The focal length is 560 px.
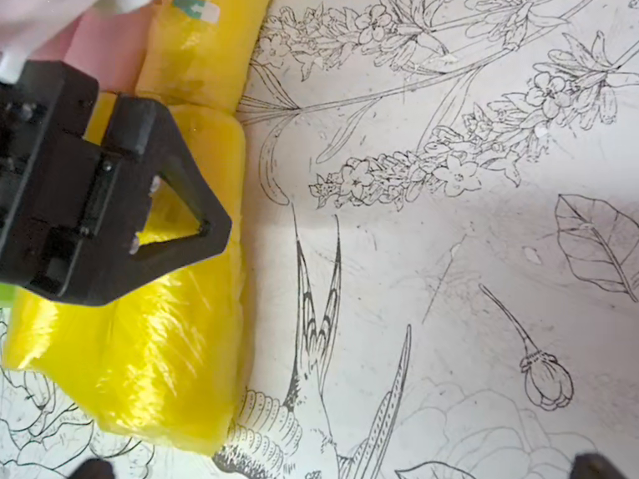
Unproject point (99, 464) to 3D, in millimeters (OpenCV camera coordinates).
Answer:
(-36, 33, 98)

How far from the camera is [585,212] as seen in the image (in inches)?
9.69

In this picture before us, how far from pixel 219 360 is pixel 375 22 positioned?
18.4cm

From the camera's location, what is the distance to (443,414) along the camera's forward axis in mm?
253

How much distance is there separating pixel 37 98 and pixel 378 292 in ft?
0.539

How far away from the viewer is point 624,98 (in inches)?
9.80

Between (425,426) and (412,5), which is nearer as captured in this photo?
(425,426)

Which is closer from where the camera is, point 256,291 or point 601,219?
point 601,219

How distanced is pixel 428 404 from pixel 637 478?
0.082 meters

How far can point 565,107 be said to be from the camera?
0.257 m

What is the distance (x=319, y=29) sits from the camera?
12.38 inches

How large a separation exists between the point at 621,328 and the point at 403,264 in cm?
9.5

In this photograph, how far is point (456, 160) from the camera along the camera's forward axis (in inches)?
10.68

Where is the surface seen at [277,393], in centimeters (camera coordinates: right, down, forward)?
(-1.9, 6.7, 28.1)

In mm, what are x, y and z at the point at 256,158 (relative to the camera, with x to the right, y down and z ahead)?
(-34, -44, 312)

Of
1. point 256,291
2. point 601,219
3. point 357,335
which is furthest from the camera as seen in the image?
point 256,291

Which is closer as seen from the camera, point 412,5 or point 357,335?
point 357,335

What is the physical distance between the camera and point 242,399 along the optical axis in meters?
0.286

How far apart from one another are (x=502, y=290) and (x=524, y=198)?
0.041m

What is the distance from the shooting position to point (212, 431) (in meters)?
0.256

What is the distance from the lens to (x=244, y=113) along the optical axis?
0.321 metres

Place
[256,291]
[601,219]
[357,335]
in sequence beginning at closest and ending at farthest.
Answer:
1. [601,219]
2. [357,335]
3. [256,291]

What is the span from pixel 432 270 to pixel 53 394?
0.713ft
